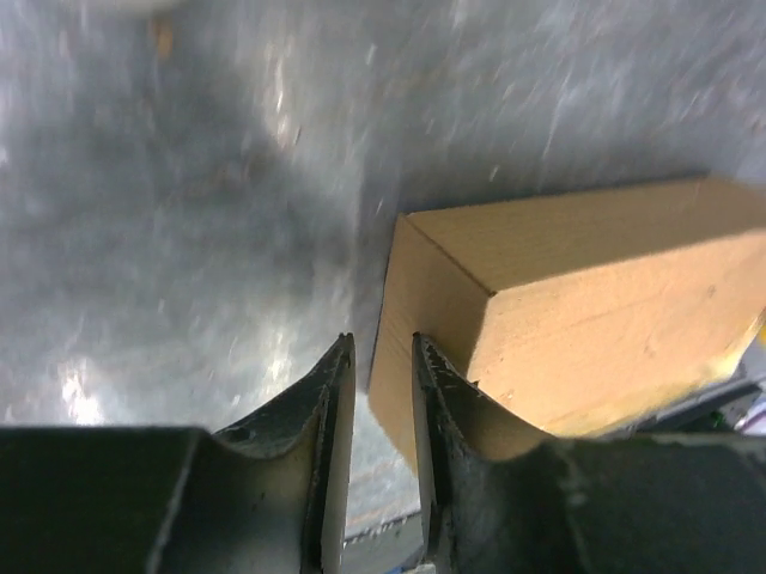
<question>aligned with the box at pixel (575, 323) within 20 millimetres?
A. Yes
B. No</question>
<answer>B</answer>
